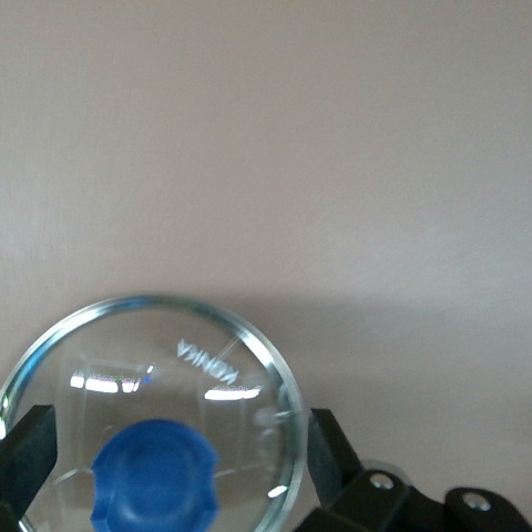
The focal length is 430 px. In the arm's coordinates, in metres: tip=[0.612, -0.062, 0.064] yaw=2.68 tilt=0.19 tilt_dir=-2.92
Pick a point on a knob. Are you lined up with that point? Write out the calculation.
Knob: pixel (156, 482)
Where the gripper would land: (170, 386)
Gap right in the image ~ -0.010 m
Gap up in the image ~ -0.027 m
Image right, in the arm's axes = (cos(yaw), sin(yaw)) = (cos(2.68), sin(2.68)) = (-0.895, 0.445)
Image up, in the arm's axes = (-sin(yaw), cos(yaw)) = (-0.445, -0.895)
Move = gap right * image right + gap up * image up = -0.010 * (-0.895, 0.445) + (-0.027) * (-0.445, -0.895) = (0.021, 0.020) m
New position = tip + move = (0.612, -0.062) + (0.021, 0.020) = (0.633, -0.042) m
Distance to move = sqrt(0.021**2 + 0.020**2) = 0.029 m
Lined up (within 0.02 m)? 0.029 >= 0.02, so no
